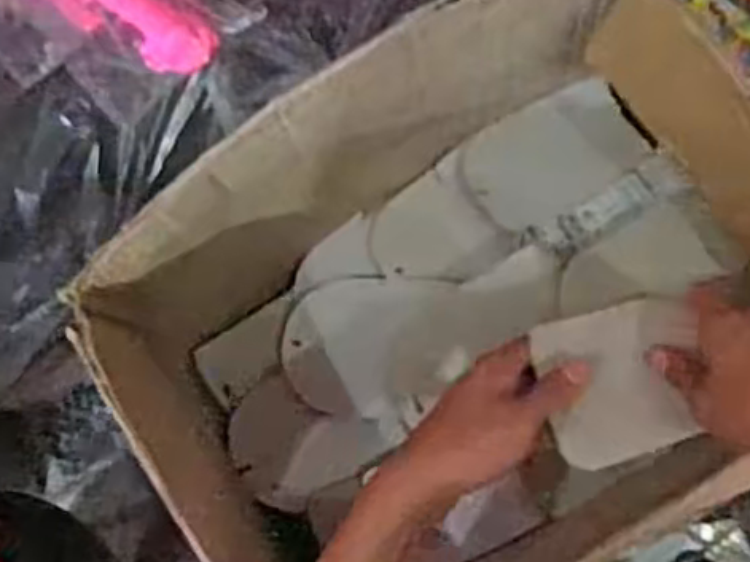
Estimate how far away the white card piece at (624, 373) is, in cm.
63.2
